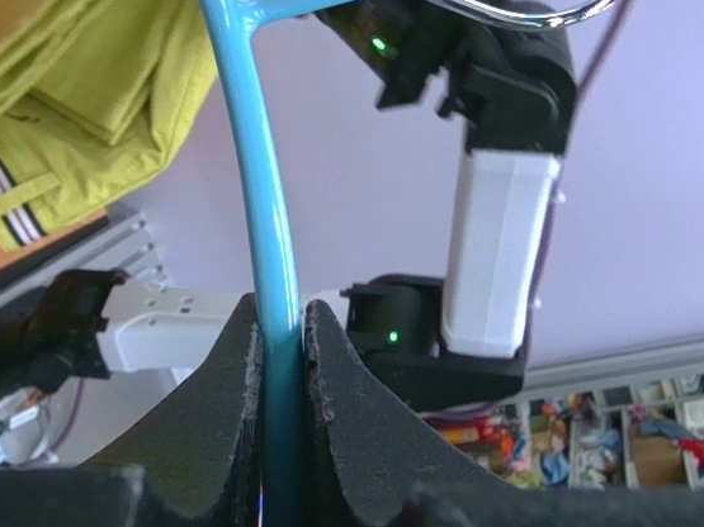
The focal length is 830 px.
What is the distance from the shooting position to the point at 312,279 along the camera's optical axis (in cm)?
94.5

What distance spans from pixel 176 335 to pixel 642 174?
1.569 ft

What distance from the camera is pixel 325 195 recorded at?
90.7 centimetres

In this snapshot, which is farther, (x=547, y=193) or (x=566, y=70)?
(x=547, y=193)

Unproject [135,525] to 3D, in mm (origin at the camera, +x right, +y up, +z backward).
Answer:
(-9, -11, -34)

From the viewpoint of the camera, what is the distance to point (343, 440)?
8.4 cm

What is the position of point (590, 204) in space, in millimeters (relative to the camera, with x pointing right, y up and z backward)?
(237, 61, -843)

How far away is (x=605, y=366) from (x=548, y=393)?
0.225ft

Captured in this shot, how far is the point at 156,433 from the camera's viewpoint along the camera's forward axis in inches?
3.30

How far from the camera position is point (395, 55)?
44.2cm

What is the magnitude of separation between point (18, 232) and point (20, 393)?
0.961 feet

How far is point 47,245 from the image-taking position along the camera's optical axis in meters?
0.831

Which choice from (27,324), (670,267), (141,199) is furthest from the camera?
(141,199)

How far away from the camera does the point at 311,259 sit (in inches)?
36.93

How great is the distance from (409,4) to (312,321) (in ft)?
1.095

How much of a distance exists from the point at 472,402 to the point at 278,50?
1.469ft

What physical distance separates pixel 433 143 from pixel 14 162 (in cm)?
46.6

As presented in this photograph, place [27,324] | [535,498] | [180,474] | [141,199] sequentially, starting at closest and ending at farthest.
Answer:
[535,498] → [180,474] → [27,324] → [141,199]

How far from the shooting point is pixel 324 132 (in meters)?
0.884

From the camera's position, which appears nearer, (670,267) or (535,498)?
(535,498)

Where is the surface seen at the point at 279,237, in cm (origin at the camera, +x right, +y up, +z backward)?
(-1.2, 0.4, -12.9)

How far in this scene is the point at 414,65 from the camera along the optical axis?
447 mm

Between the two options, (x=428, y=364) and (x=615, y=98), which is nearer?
(x=428, y=364)
